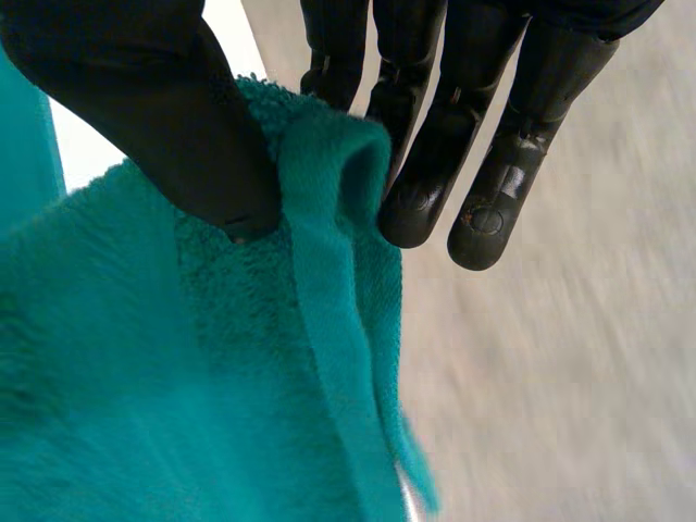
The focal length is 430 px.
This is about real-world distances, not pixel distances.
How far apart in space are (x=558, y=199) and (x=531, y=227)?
1.82 inches

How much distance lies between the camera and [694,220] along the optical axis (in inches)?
18.46

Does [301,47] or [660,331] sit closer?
[660,331]

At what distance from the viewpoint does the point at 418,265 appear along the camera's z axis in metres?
0.585

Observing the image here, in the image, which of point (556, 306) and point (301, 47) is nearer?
point (556, 306)

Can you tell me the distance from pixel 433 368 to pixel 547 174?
0.938 ft

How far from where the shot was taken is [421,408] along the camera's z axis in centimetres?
56.8

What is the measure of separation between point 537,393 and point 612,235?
20.7 cm

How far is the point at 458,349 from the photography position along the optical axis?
55.5 cm

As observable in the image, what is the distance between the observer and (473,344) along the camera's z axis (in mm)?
548

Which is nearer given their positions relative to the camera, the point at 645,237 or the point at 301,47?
the point at 645,237

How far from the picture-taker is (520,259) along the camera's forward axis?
0.535 m

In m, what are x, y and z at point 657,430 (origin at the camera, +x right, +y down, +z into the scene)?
(0.344, 0.190, 0.466)

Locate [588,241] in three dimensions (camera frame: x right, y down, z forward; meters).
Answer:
(0.291, -0.018, 0.507)

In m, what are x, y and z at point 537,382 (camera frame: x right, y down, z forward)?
(0.234, 0.151, 0.516)

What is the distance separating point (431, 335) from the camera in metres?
0.571

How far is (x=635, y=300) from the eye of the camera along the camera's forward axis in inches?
19.05

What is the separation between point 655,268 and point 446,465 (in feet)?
1.132

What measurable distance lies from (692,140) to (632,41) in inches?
5.45

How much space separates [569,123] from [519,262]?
0.183 meters

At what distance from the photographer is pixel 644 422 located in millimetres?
471
